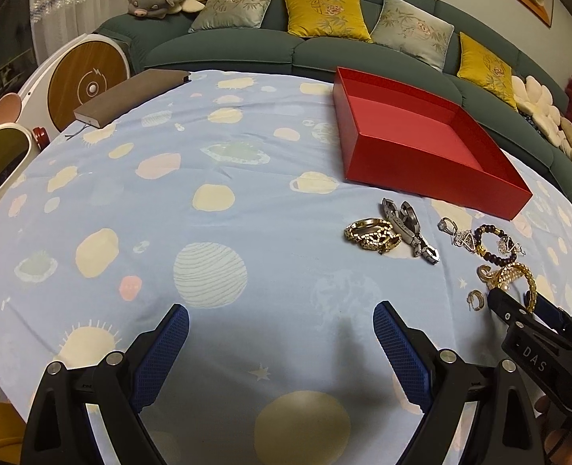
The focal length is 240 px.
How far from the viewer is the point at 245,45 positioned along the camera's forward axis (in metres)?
0.764

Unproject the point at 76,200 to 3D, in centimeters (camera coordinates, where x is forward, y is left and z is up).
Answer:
(18.2, 21.3, 3.5)

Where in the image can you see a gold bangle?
(527,275)

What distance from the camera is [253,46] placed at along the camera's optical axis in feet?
2.500

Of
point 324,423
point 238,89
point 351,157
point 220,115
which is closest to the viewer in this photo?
point 324,423

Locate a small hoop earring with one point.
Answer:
(477, 299)

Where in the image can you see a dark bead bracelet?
[495,247]

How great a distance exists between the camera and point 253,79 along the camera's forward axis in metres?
0.380

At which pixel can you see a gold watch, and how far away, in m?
(372, 236), 0.169 m

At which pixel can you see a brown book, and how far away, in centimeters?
[130,97], 31.1 centimeters

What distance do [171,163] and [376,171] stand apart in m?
0.193

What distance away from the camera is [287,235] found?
0.572ft

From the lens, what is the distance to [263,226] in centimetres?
17.7

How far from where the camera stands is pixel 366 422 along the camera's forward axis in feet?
0.330

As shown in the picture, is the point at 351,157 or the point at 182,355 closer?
the point at 182,355

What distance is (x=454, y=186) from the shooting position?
0.650 ft

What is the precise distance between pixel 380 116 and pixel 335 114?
0.260 ft

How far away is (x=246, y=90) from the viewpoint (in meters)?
0.341

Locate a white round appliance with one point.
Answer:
[83, 81]

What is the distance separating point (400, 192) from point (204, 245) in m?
0.181

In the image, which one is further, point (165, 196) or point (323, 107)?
point (323, 107)

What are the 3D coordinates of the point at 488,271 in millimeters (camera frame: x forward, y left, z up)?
(166, -186, -34)

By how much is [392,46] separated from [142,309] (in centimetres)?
141.3
